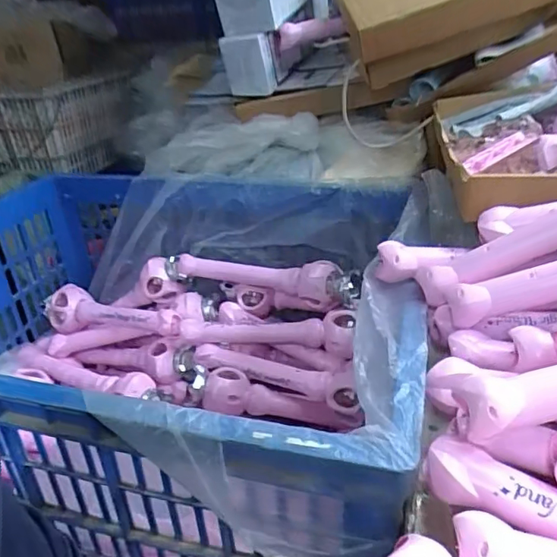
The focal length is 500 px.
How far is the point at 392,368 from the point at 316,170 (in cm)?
55.5

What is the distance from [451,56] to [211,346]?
62.0cm

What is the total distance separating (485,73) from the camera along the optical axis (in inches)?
29.97

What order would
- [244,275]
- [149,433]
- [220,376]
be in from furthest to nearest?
[244,275] → [220,376] → [149,433]

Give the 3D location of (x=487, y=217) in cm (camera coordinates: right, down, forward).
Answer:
(23.3, -6.8, 55.8)

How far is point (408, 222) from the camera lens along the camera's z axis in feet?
2.250

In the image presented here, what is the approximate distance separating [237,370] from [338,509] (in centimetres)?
47.4

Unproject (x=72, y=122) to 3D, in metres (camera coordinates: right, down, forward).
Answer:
(-0.781, -0.591, 1.900)

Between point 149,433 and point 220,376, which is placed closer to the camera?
point 149,433

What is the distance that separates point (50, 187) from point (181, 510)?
797mm

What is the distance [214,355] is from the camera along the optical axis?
3.003 ft

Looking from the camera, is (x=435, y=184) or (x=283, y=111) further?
(x=283, y=111)

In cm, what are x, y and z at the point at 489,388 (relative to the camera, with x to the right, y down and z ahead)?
(15.6, 8.1, 36.9)

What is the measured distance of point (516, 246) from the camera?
501 mm

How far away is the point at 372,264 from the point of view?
62.2cm

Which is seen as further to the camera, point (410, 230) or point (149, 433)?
point (410, 230)

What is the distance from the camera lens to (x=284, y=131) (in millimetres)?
917

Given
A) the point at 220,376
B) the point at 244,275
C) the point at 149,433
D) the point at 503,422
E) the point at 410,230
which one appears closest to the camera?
the point at 503,422

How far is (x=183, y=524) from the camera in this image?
21.93 inches

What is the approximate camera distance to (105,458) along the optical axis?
513 millimetres

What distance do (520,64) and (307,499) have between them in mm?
687

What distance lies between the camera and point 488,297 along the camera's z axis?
475mm

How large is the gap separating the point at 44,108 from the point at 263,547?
6.068 feet
